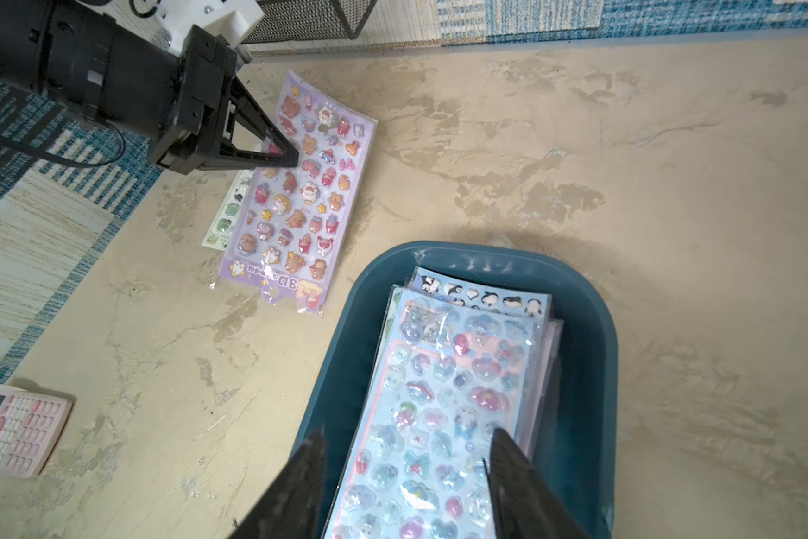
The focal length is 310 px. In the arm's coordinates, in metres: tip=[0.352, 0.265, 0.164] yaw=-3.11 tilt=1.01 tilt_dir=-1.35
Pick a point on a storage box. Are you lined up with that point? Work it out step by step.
Storage box: at (587, 385)
Going straight down, the gripper lands at: (461, 462)
Gap right in the picture ~ 0.079 m
Gap up in the picture ~ 0.039 m
Picture right, in the arm's axes = (cos(yaw), sin(yaw)) = (cos(-3.11), sin(-3.11)) = (-1.000, -0.032)
Picture up, in the arm's axes = (-sin(yaw), cos(yaw)) = (0.032, -1.000)
Move = gap right * picture right + gap up * picture up = 0.079 * (-1.000, -0.032) + 0.039 * (0.032, -1.000) = (-0.078, -0.042) m
Target = tip + move = (0.352, 0.265) + (-0.078, -0.042) = (0.274, 0.223) m
Distance to move = sqrt((-0.078)**2 + (-0.042)**2) = 0.089 m
Lined up (within 0.02 m)? 0.089 >= 0.02, so no
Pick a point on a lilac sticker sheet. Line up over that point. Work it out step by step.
Lilac sticker sheet: at (304, 193)
Going straight down, the gripper lands at: (461, 462)
Gap right in the picture ~ -0.130 m
Gap up in the picture ~ 0.212 m
Picture right, in the arm's axes = (cos(yaw), sin(yaw)) = (cos(-3.11), sin(-3.11)) = (-1.000, -0.032)
Picture up, in the arm's axes = (-sin(yaw), cos(yaw)) = (0.032, -1.000)
Move = gap right * picture right + gap up * picture up = -0.130 * (-1.000, -0.032) + 0.212 * (0.032, -1.000) = (0.137, -0.208) m
Target = tip + move = (0.352, 0.265) + (0.137, -0.208) = (0.489, 0.057) m
Distance to move = sqrt(0.137**2 + (-0.208)**2) = 0.249 m
Lined up before the move (within 0.02 m)? 0.249 >= 0.02, so no
